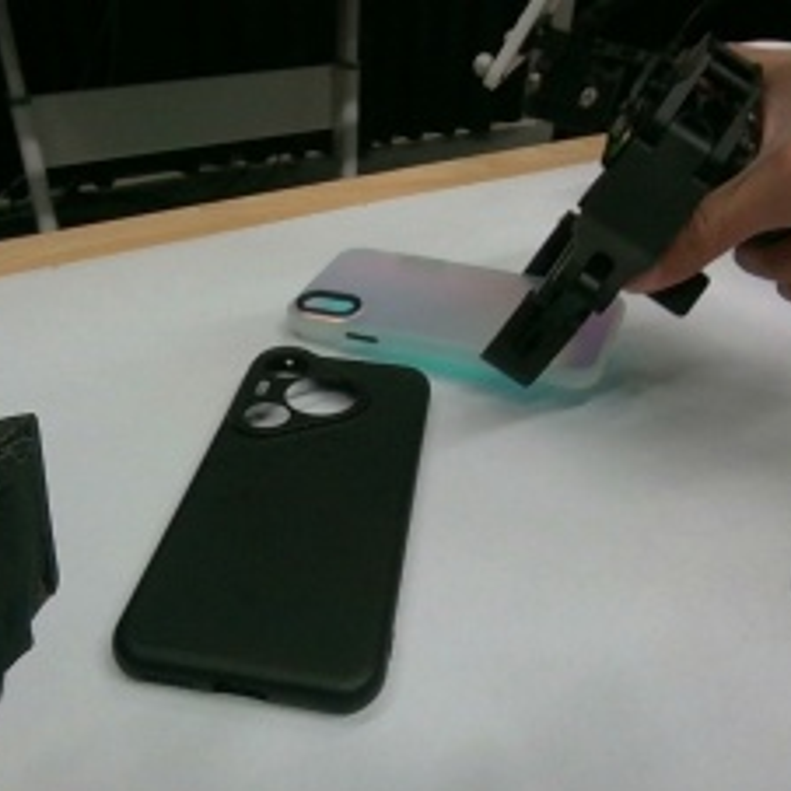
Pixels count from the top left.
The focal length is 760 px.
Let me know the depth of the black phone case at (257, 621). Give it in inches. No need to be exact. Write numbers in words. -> Nine inches.
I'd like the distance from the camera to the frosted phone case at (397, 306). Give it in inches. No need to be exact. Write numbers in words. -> Fourteen inches.
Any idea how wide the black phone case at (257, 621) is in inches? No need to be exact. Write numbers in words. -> Three inches.
